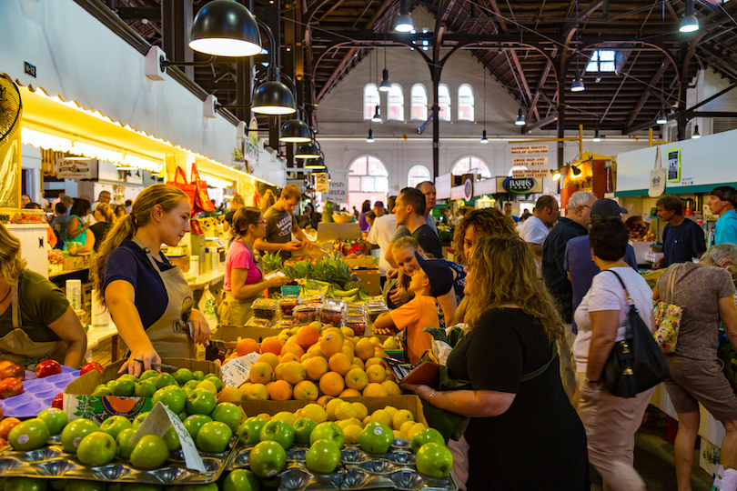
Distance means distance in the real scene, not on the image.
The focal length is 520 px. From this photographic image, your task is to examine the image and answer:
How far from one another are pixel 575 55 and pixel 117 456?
20.5 metres

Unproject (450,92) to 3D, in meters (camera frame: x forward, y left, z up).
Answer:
(24.16, -3.81, 7.10)

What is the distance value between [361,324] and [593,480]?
1754 millimetres

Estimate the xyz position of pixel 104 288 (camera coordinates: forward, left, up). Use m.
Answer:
(2.10, 1.06, -0.17)

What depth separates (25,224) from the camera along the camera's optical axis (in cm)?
308

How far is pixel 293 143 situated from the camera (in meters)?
16.1

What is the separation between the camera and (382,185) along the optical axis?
2442 cm

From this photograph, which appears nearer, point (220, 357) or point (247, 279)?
point (220, 357)

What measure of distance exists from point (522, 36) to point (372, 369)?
17.3 meters

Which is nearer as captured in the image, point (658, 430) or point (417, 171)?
point (658, 430)

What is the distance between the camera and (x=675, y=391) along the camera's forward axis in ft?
9.77

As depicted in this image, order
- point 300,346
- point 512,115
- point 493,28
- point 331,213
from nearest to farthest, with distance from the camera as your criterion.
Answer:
point 300,346, point 331,213, point 493,28, point 512,115

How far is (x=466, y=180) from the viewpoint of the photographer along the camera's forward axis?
569 inches

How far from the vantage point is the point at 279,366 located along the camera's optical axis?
6.57 feet

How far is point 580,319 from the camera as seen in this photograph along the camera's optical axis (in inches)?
107

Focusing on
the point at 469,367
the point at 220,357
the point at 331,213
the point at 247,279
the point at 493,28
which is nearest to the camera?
the point at 469,367

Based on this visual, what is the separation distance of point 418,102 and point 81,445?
959 inches

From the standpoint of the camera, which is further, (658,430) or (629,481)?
(658,430)

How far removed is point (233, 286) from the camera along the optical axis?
146 inches

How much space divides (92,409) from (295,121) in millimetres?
5868

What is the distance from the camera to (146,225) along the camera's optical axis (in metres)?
2.27

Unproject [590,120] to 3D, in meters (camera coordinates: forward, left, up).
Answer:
(23.72, -10.11, 5.69)

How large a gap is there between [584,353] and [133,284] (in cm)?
219
